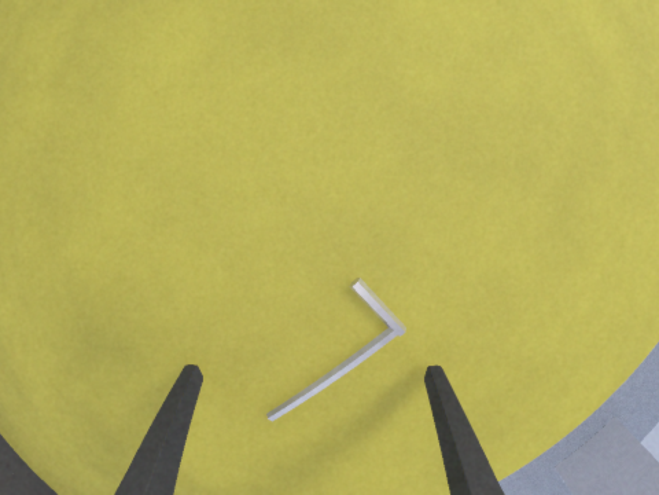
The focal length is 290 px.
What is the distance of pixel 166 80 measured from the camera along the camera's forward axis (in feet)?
0.264

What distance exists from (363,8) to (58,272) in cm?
16.8

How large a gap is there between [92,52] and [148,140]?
0.058 metres

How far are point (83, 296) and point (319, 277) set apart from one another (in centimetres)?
11.0

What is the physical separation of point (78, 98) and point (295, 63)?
9.4 centimetres

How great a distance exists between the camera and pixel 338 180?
0.089m

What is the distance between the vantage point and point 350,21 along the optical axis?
3.01 inches

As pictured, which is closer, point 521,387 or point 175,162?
point 175,162

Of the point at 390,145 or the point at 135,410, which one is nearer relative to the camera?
the point at 390,145

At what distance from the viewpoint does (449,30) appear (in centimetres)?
7.6

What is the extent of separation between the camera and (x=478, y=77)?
0.080 meters

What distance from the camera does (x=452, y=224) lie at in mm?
92

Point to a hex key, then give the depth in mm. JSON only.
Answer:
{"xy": [354, 358], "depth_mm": 100}

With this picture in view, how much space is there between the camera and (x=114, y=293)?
0.099 meters

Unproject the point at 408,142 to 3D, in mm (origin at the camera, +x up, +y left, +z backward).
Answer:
(33, -25, -86)

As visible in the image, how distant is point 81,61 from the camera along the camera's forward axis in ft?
0.247

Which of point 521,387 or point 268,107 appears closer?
point 268,107

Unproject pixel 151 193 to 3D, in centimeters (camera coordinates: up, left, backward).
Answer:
(1.9, 6.3, -9.0)
